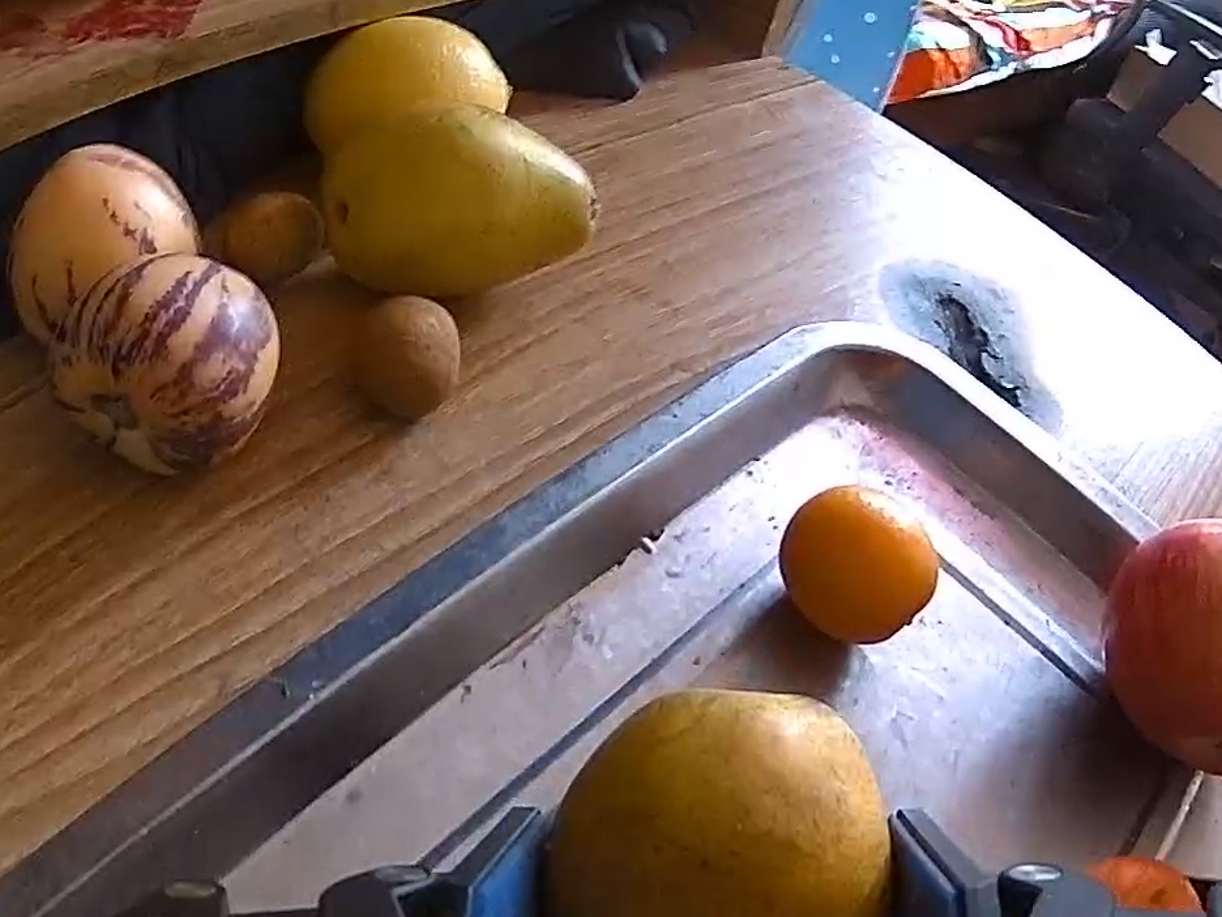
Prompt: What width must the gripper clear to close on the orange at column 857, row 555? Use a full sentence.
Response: Side to side, the width of the orange at column 857, row 555 is about 1.3 in.

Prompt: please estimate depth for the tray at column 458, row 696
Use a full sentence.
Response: The tray at column 458, row 696 is at a depth of 7.3 in.

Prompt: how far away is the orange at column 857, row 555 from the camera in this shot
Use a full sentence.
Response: The distance between the camera and the orange at column 857, row 555 comes out to 7.9 in.

